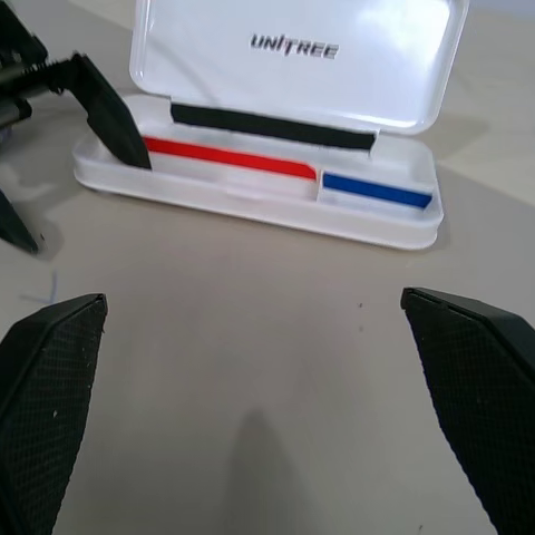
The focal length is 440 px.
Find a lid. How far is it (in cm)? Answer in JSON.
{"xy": [342, 64], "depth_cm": 25.8}
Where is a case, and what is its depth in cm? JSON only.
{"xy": [318, 71], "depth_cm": 26.2}
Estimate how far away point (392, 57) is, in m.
0.25
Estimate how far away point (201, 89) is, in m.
0.28
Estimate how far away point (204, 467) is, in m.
0.15
